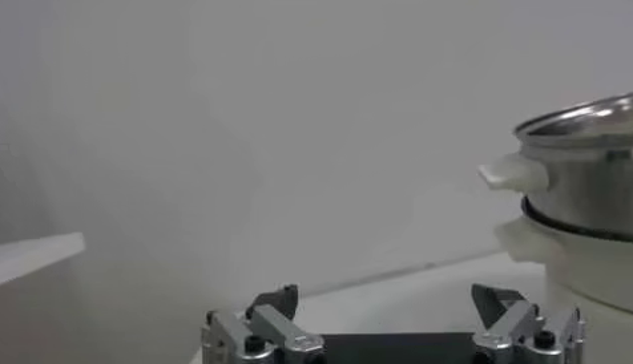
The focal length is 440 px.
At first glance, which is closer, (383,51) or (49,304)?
(383,51)

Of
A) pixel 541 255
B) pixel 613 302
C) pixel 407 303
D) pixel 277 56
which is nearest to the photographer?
pixel 613 302

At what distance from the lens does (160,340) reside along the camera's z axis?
76.3cm

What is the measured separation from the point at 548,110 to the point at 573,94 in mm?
44

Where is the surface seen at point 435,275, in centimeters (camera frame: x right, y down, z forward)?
(18.8, 14.7, 66.8)

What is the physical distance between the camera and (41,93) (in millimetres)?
694

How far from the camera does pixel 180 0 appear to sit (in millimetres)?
650

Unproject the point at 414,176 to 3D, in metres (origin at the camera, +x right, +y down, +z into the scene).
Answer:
(0.154, -0.009, 0.672)

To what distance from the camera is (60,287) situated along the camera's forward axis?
75.6 centimetres

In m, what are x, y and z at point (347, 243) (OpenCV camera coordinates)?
(0.052, 0.100, 0.704)

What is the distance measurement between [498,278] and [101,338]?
0.66 m

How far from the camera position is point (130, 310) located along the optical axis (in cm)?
75.5

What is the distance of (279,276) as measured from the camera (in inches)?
28.52

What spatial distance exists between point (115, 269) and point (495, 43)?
693mm

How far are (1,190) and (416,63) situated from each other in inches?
26.31

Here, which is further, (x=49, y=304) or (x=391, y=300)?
(x=49, y=304)

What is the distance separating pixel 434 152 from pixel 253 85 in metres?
0.29

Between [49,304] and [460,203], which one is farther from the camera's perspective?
[49,304]

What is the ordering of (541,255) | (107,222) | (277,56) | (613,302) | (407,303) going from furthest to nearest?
1. (107,222)
2. (277,56)
3. (407,303)
4. (541,255)
5. (613,302)

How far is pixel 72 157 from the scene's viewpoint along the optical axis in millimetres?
709

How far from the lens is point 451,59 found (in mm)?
632

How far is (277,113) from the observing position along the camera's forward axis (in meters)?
0.67

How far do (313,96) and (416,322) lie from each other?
1.161 feet
